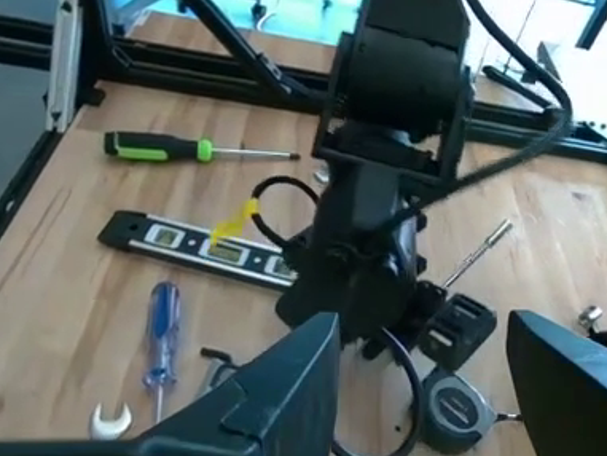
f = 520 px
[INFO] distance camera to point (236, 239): 519 mm.
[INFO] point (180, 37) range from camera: 761 mm.
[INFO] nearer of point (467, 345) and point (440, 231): Point (467, 345).
